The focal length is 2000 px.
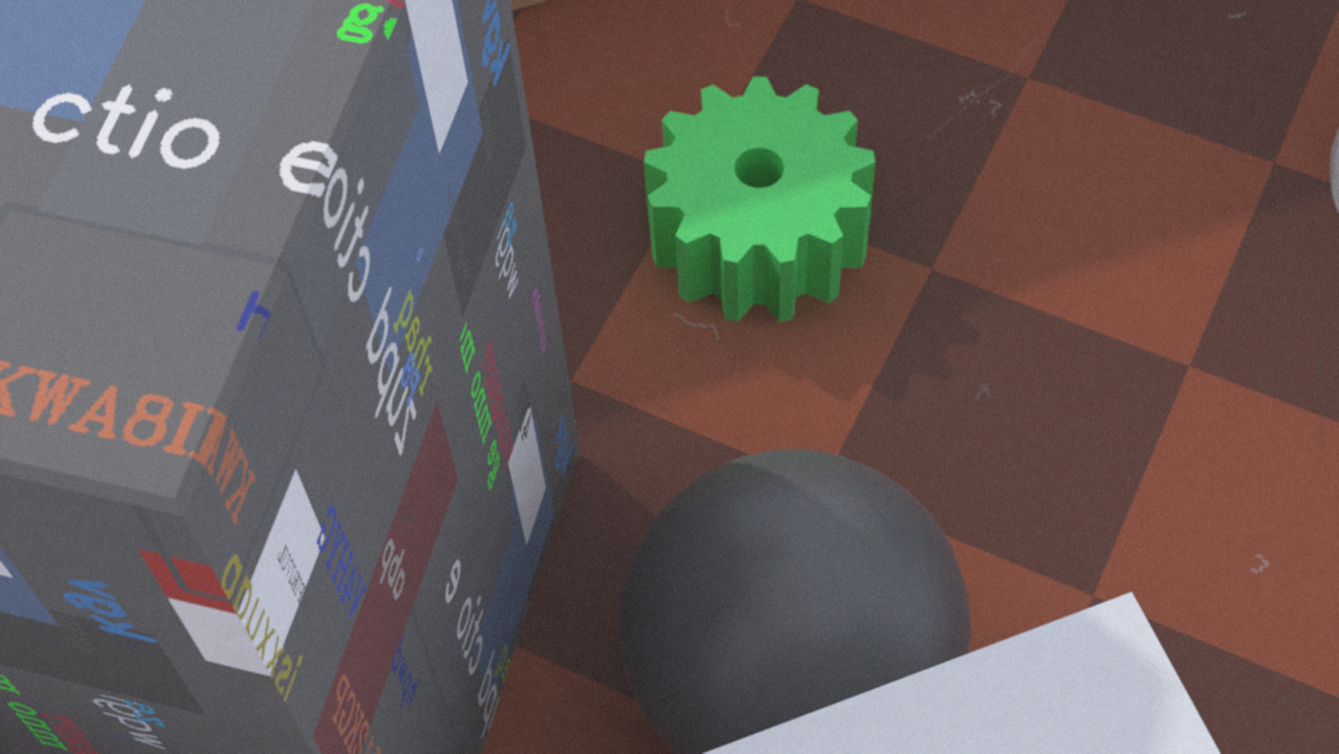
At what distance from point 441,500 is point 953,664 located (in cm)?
5.3

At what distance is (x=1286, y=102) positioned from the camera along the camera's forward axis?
0.287m

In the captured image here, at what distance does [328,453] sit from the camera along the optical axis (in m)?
0.161

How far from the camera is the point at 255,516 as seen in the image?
14.8cm

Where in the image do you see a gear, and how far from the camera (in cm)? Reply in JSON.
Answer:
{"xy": [759, 199], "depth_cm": 26.4}

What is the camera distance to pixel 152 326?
141 millimetres

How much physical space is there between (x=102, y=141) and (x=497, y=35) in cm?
4.6

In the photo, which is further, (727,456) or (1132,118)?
(1132,118)

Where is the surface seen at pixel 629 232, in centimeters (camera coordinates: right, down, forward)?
(-0.6, -2.0, 28.0)

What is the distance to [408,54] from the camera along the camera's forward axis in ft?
0.526

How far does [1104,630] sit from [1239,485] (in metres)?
0.079

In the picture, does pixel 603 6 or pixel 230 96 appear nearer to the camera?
pixel 230 96

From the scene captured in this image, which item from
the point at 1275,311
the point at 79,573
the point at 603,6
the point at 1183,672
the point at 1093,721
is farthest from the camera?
the point at 603,6

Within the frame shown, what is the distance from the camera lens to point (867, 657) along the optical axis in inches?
8.20

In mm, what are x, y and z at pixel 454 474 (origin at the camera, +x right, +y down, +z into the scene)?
(-22, 10, 201)

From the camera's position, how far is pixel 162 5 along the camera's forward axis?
15.6 cm

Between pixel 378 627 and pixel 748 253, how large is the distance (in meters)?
0.092

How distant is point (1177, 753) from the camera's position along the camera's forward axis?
178mm
